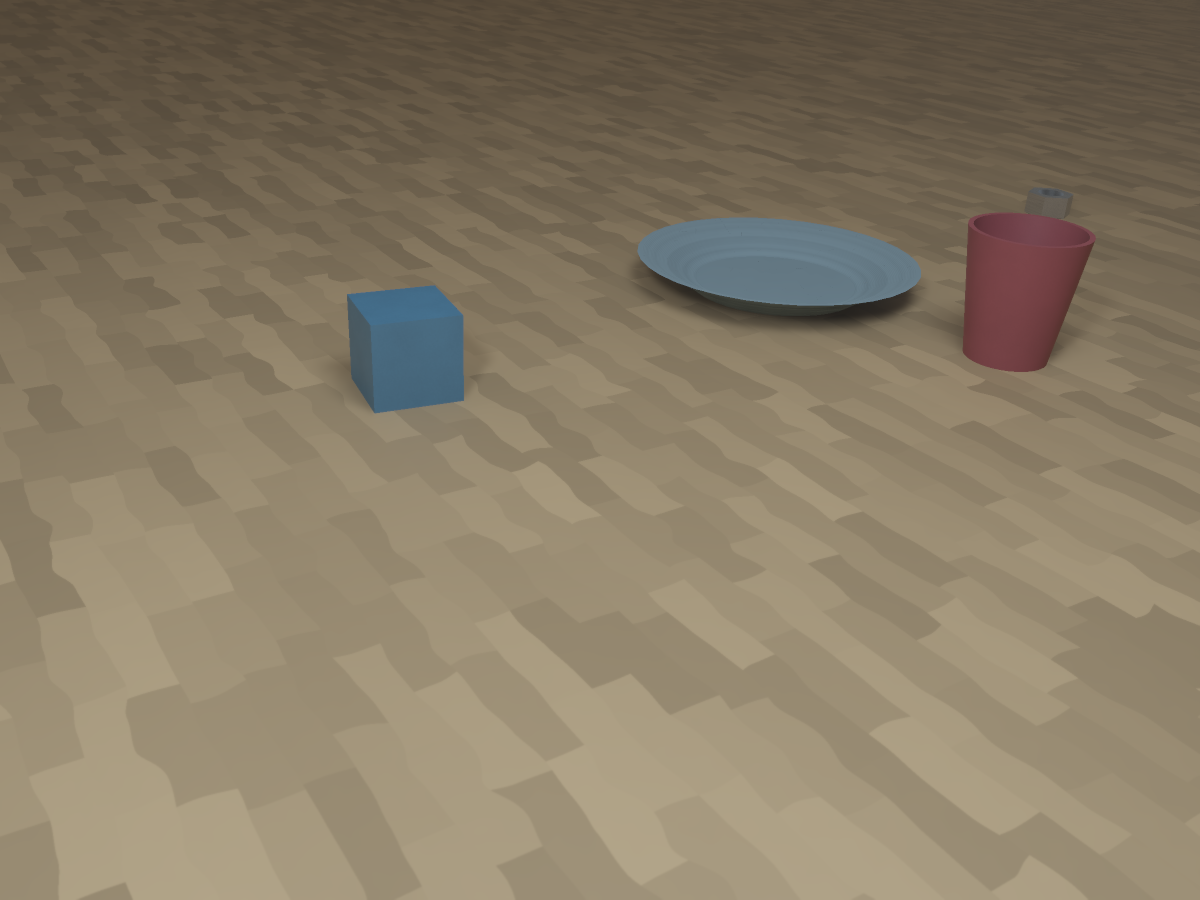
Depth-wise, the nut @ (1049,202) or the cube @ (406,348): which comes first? cube
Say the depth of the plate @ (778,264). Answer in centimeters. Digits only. 82.3
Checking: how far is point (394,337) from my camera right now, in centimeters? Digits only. 58.1
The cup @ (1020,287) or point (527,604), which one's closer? point (527,604)
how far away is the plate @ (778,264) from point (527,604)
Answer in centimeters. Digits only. 44.2
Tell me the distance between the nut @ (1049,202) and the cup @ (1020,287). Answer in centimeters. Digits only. 36.5
